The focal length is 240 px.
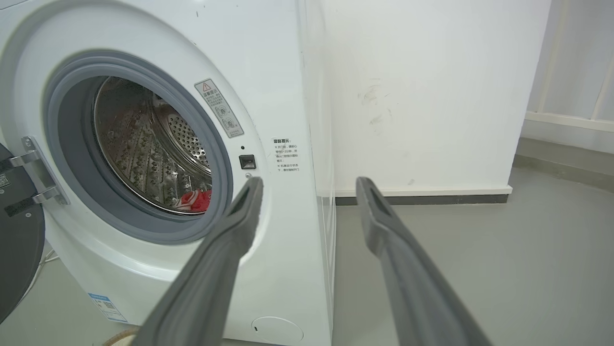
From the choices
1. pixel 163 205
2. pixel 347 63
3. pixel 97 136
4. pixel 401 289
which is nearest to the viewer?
pixel 401 289

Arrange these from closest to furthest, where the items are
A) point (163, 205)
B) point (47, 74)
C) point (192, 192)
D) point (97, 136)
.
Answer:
point (47, 74)
point (97, 136)
point (163, 205)
point (192, 192)

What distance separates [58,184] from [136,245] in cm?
18.7

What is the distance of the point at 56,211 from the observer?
0.458 m

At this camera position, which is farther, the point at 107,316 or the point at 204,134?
the point at 107,316

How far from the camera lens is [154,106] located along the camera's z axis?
71.3 centimetres

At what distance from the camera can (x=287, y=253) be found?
39.7 centimetres

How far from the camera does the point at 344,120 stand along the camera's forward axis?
905 millimetres

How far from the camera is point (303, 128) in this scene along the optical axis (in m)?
0.298

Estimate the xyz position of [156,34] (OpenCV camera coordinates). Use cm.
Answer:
(-18.6, -17.0, 28.6)

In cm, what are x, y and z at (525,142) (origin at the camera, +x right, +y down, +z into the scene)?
(122.6, -16.2, 126.6)

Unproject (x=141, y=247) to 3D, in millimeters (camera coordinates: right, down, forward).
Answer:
(-344, 160, 484)

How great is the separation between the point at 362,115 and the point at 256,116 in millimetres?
662

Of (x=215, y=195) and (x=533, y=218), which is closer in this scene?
(x=215, y=195)

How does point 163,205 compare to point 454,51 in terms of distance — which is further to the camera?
point 454,51

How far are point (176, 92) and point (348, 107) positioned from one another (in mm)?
670

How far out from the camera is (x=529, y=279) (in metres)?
0.627

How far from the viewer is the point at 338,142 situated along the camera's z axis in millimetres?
946

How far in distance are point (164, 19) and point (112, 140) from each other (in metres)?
0.407

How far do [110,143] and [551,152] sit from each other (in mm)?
1782

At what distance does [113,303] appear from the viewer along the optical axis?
0.574 metres

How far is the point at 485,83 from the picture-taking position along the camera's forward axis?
29.89 inches

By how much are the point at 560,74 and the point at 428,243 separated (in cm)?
108.6
